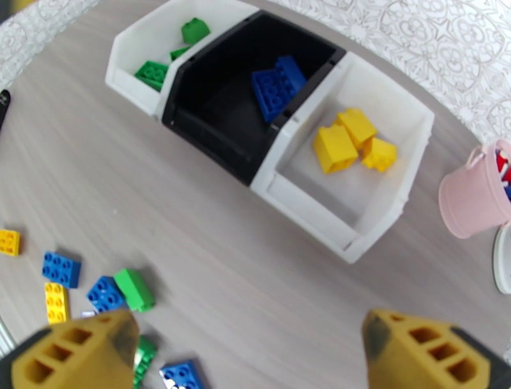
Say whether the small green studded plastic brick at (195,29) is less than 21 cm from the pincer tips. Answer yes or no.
No
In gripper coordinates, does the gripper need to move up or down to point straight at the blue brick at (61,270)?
Down
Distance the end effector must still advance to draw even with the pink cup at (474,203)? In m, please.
0.13 m
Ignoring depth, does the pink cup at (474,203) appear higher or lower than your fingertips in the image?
Higher
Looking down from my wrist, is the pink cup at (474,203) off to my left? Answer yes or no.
No
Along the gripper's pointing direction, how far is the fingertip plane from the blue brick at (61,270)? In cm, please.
11 cm
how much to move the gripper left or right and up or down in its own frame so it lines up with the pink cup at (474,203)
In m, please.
0.25 m to the right and 0.02 m down
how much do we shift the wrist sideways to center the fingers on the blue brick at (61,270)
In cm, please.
21 cm to the left
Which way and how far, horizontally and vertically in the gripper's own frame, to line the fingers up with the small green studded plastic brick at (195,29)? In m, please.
0.08 m to the left and 0.15 m up
